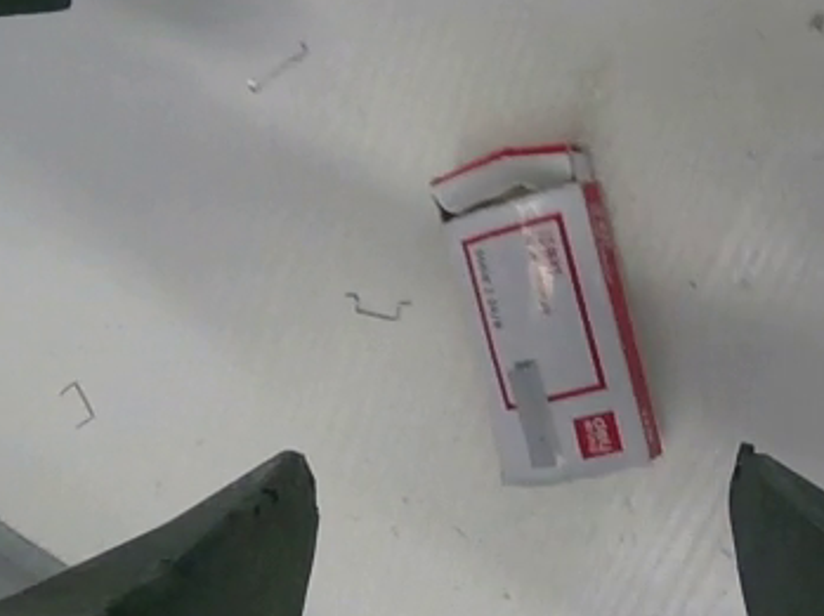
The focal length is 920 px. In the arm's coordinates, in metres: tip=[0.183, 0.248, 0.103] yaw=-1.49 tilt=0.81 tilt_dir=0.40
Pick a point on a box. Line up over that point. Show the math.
Box: at (548, 317)
Going straight down, the gripper lands at: (622, 404)
Offset right in the image ≈ -0.018 m
Offset up in the image ≈ 0.020 m
Image right, in the arm's axes = (cos(yaw), sin(yaw)) = (cos(-1.49), sin(-1.49)) = (0.081, -0.997)
Image up, in the arm's axes = (-sin(yaw), cos(yaw)) = (0.997, 0.081)
Move = offset right · image right + offset up · image up = -0.018 · (0.081, -0.997) + 0.020 · (0.997, 0.081) = (0.018, 0.020) m
Target = tip + move = (0.183, 0.248) + (0.018, 0.020) = (0.201, 0.268) m
Distance to move = √(0.018² + 0.020²) = 0.027 m
Lined up to begin with (within 0.02 m)? 0.027 ≥ 0.02, so no
